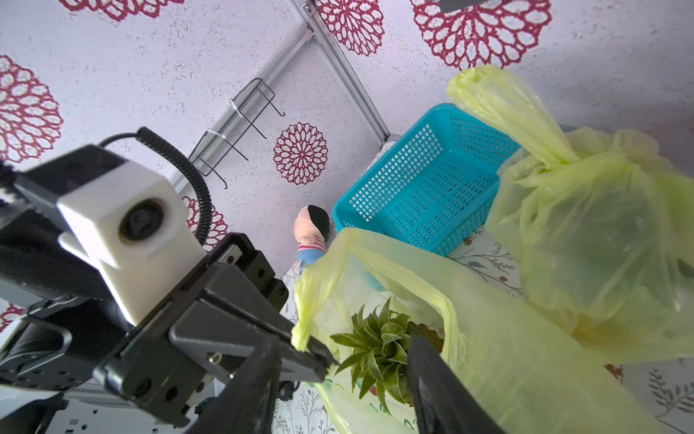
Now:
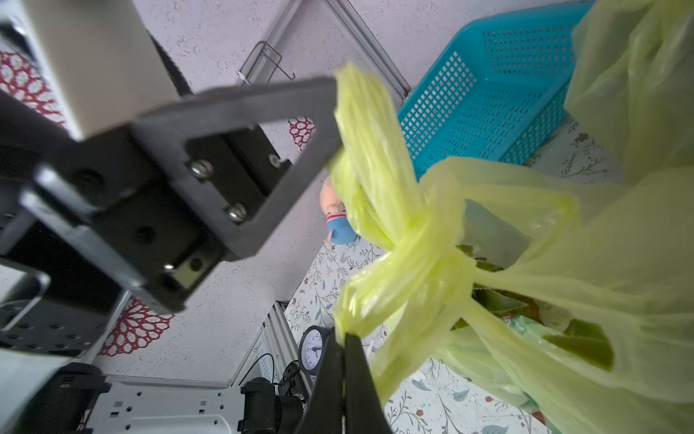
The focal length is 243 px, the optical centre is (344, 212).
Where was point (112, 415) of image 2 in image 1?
[67, 432]
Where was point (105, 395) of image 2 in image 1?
[61, 412]
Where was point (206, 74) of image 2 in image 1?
[199, 98]
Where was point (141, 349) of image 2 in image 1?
hidden
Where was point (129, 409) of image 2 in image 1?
[84, 427]
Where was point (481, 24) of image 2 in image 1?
[450, 109]
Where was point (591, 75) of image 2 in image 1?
[501, 214]
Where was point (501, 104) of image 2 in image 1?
[459, 177]
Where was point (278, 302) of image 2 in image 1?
hidden
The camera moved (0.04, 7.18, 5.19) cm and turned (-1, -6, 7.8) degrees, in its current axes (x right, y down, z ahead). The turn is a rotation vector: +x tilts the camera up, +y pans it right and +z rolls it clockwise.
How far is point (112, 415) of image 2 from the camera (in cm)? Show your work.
Same point in image 1: (67, 432)
Lens distortion: small, but non-square pixels can throw off triangulation
Depth by eye ≈ 29.9 cm
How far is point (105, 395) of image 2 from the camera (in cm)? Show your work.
Same point in image 1: (61, 412)
Lens distortion: small, but non-square pixels can throw off triangulation
Depth by eye ≈ 30.7 cm
